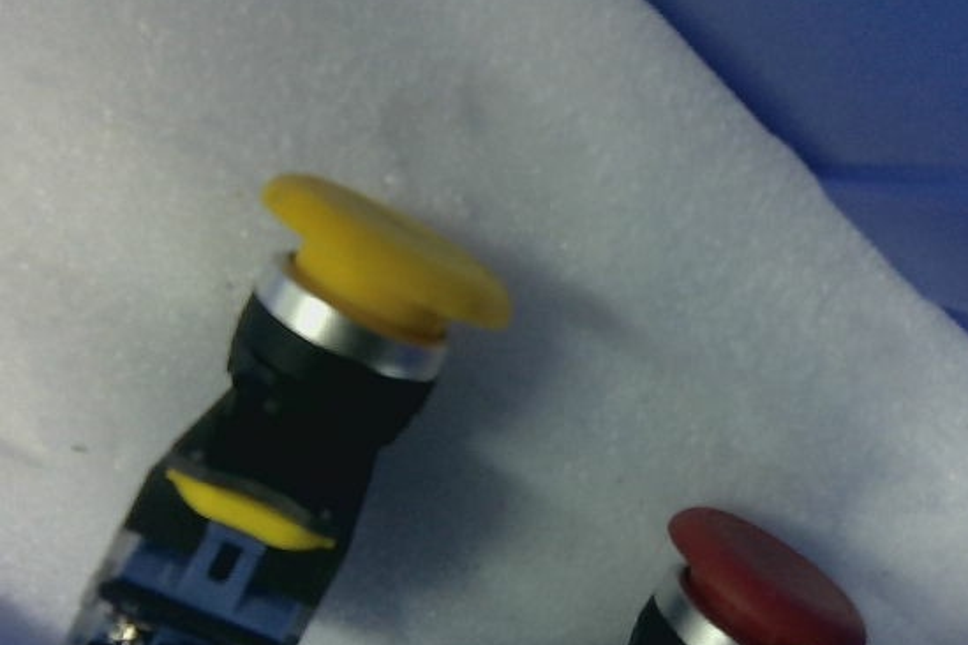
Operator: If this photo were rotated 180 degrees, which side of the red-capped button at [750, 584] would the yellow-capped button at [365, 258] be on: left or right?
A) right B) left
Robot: A
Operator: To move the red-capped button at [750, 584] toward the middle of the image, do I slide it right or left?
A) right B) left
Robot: B
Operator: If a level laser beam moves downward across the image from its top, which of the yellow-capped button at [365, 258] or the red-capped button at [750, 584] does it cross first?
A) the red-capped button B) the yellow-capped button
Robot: B
